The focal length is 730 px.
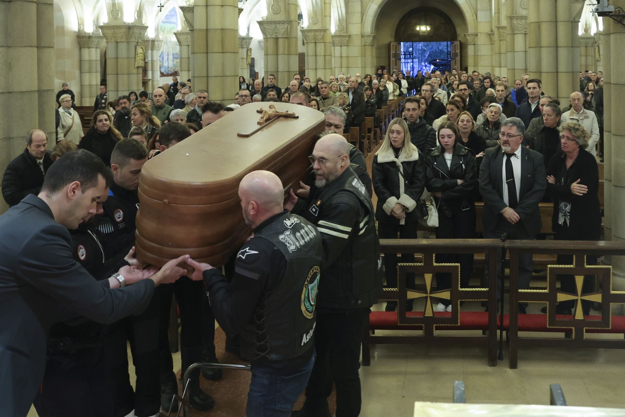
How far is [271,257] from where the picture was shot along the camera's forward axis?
3227mm

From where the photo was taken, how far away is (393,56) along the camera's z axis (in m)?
36.4

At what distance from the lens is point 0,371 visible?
2.88m

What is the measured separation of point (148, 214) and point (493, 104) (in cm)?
554

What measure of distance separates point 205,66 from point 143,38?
13160mm

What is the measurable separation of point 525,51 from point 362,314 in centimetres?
1673

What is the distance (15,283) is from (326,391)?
6.41ft

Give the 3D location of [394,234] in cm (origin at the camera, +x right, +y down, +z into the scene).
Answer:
(73, 23, 645)

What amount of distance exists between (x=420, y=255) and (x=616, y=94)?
2346 mm

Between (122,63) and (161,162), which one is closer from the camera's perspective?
(161,162)

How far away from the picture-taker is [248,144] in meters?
3.96

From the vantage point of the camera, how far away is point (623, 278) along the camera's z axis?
629 centimetres

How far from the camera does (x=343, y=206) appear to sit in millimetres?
3793

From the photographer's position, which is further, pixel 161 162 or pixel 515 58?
pixel 515 58

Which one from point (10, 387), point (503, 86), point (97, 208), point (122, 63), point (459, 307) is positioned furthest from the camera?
point (122, 63)

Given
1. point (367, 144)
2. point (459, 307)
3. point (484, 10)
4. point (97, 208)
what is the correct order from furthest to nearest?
point (484, 10) > point (367, 144) > point (459, 307) > point (97, 208)

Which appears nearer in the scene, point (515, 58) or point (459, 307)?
point (459, 307)

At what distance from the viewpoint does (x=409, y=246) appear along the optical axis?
521 centimetres

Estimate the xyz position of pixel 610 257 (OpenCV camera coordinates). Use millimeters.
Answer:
(2355, 385, 5738)

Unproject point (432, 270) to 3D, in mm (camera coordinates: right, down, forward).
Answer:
(865, 446, 5242)

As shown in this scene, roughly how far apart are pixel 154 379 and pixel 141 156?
4.08 feet

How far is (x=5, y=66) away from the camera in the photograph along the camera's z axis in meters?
6.95

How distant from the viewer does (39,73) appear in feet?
24.5
